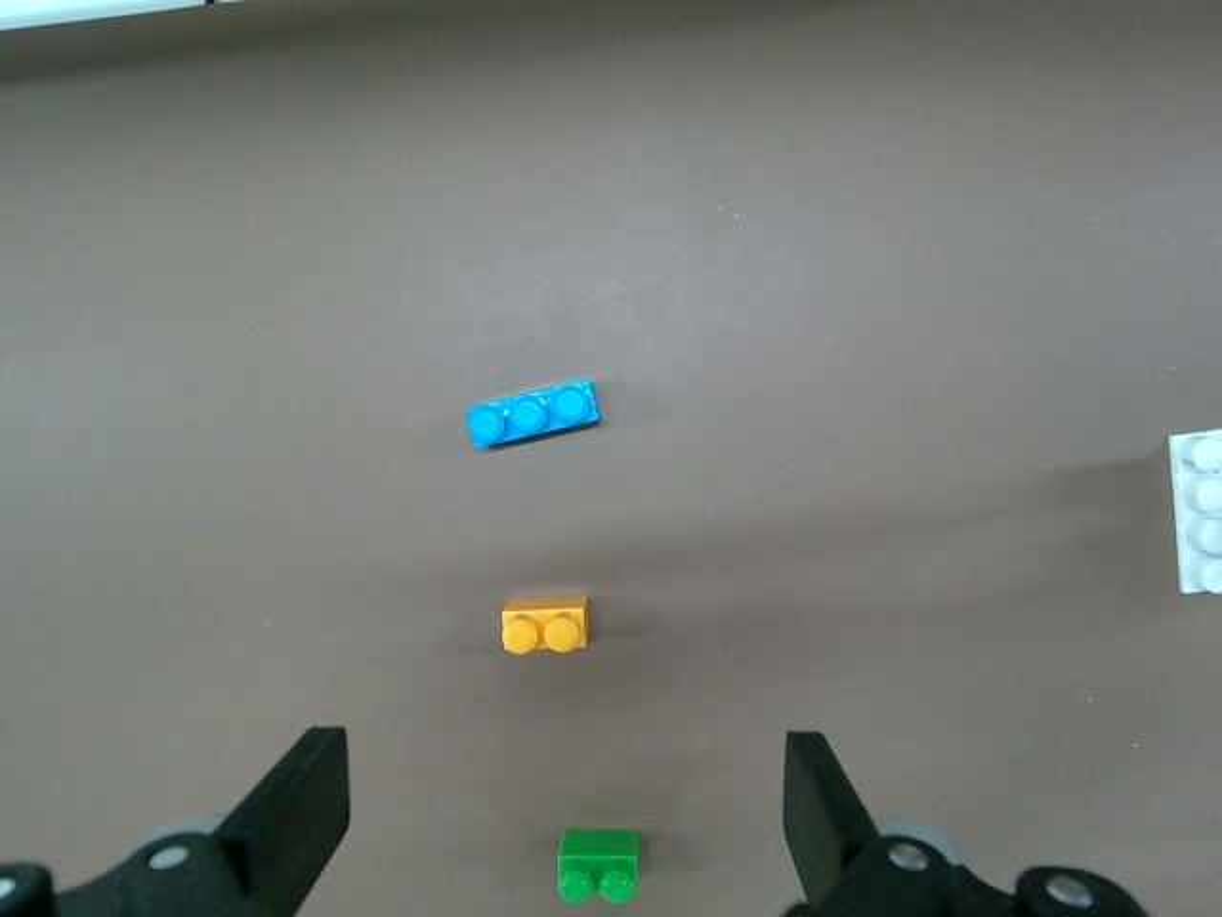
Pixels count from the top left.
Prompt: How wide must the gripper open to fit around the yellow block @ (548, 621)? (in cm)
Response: Around 4.0 cm

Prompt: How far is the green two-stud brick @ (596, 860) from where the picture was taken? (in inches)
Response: Around 22.9 in

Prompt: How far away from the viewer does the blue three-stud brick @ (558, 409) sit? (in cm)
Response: Around 54.0 cm

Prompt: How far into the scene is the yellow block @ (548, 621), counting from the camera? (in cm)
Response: Around 56.3 cm

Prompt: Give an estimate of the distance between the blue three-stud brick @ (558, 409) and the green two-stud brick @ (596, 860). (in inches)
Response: Around 14.0 in

